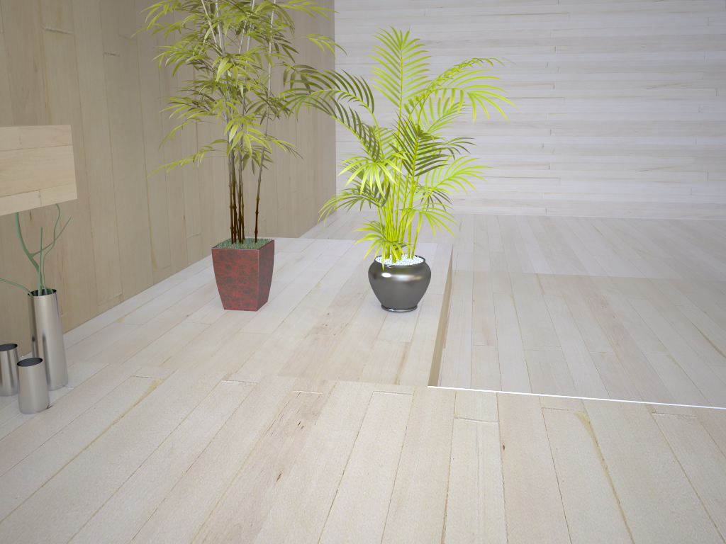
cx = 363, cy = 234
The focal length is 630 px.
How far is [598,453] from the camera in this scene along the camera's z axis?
59.1 inches

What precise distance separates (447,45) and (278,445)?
215 inches

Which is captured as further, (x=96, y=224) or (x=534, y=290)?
(x=534, y=290)

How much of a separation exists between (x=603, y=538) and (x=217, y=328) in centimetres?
156

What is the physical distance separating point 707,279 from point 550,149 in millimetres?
2596

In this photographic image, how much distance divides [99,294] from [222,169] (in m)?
1.37

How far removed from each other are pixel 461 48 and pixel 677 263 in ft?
9.97

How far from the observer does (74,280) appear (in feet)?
7.76

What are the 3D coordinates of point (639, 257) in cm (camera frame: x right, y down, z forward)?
(204, 17, 464)

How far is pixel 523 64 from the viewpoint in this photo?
6.23 m

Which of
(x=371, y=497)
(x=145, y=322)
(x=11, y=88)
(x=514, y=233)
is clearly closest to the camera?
(x=371, y=497)

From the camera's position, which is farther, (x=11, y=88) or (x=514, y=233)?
(x=514, y=233)

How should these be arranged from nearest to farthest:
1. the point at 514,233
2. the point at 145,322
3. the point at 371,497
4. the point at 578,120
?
the point at 371,497
the point at 145,322
the point at 514,233
the point at 578,120

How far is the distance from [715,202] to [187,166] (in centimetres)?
525

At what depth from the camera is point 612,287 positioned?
3862 mm

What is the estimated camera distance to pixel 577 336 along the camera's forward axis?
119 inches

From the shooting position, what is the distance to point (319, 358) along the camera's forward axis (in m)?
2.08

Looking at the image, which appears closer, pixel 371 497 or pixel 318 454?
pixel 371 497

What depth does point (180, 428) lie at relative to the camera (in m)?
1.62

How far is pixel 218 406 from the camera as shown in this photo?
5.72 feet

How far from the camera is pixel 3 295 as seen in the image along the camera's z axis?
6.59 ft

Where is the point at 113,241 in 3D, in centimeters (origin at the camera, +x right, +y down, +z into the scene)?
(-104, 3, 262)

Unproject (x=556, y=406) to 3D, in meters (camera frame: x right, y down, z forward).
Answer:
(0.54, 0.48, 1.74)
